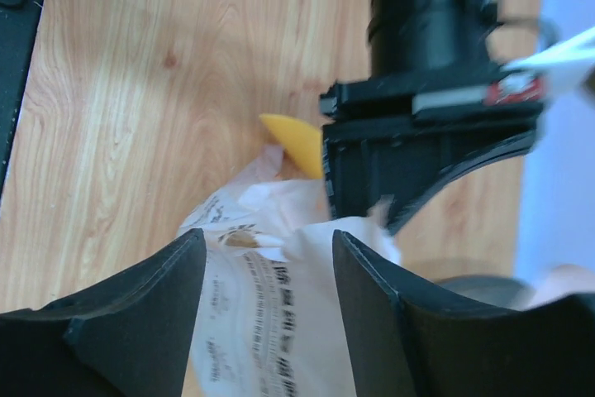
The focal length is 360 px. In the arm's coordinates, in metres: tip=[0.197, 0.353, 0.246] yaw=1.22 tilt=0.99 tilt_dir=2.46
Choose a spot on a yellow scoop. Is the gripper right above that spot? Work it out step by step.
Yellow scoop: at (297, 136)
Where the gripper would land: (165, 222)
Gap right in the picture ≈ 0.120 m
Gap up in the picture ≈ 0.085 m
Picture right, in the arm's axes = (cos(yaw), sin(yaw)) = (cos(1.22), sin(1.22)) = (0.344, 0.939)
Picture up, in the arm's axes = (-sin(yaw), cos(yaw)) = (-0.939, 0.344)
Move = gap right * picture right + gap up * picture up = 0.120 * (0.344, 0.939) + 0.085 * (-0.939, 0.344) = (-0.039, 0.142) m
New position = tip + move = (0.197, 0.353) + (-0.039, 0.142) = (0.158, 0.495) m
Length of the move = sqrt((-0.039)^2 + 0.142^2) = 0.147 m
Lined up (within 0.02 m)? 0.147 >= 0.02, so no
